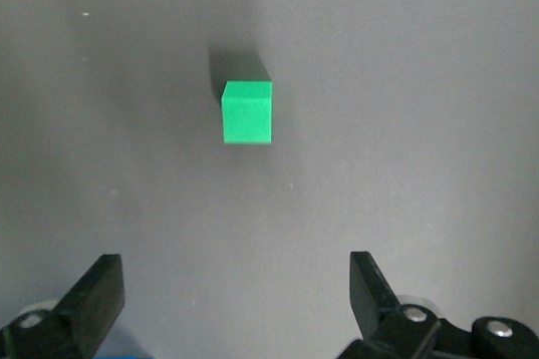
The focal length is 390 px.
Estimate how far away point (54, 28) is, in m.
0.29
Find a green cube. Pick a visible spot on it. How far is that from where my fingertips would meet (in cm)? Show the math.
Where the fingertips would meet: pixel (237, 278), depth ≈ 16.4 cm
Green cube: pixel (246, 101), depth ≈ 27.5 cm
Ahead = object depth − fingertip depth = 27.5 − 16.4 = 11.1 cm
Right of the fingertips ≈ -0.1 cm
Down from the fingertips ≈ -8.3 cm
Total distance = √(ahead² + right² + down²) = √(11.1² + (-0.1)² + (-8.3)²) = 13.9 cm
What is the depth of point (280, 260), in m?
0.39
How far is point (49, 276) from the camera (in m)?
0.41
